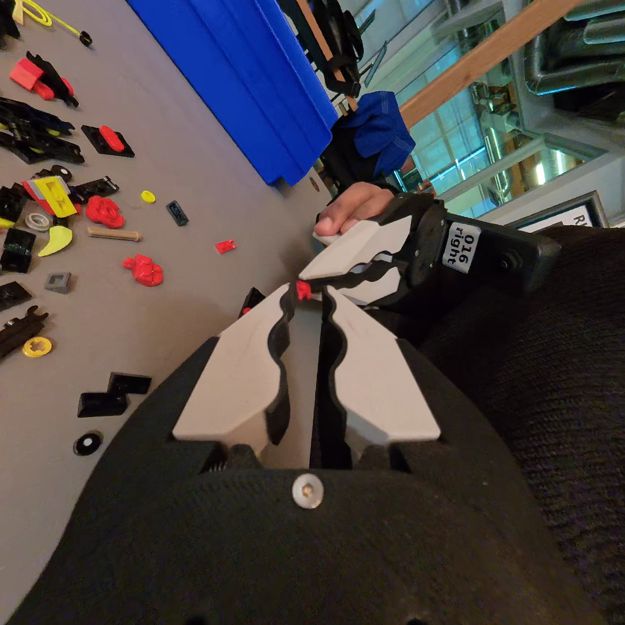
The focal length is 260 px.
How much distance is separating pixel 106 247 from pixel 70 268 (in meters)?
0.023

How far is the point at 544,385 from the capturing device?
0.581 feet

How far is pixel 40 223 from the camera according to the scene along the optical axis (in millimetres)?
121

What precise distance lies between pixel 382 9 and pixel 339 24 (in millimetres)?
5689

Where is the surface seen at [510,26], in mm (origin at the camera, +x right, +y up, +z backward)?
(1443, 2078, -1908)

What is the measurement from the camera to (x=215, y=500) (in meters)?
0.049

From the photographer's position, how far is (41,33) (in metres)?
0.163

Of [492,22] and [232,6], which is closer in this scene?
[232,6]

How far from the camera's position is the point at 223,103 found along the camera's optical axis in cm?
29.3

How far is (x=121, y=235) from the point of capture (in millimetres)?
148

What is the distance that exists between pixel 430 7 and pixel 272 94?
7142mm

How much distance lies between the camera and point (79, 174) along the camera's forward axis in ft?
0.484

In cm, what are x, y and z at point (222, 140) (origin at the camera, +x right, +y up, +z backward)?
(-10.2, 19.6, -29.8)

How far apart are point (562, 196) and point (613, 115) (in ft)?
3.139

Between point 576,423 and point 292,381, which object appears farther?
point 292,381

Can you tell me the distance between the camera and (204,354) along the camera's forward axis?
8.7cm

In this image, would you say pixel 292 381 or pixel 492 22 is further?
pixel 492 22
